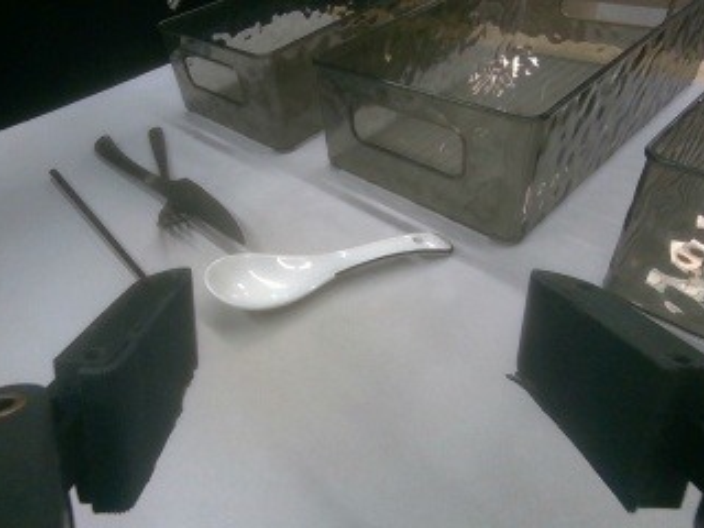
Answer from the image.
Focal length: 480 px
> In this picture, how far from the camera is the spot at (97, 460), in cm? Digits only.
6.4
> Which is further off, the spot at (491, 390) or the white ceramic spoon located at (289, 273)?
white ceramic spoon located at (289, 273)
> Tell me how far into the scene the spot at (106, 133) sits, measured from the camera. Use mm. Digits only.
424
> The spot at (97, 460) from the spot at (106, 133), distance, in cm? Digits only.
43.4
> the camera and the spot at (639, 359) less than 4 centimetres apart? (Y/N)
N
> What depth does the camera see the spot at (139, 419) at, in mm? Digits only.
68
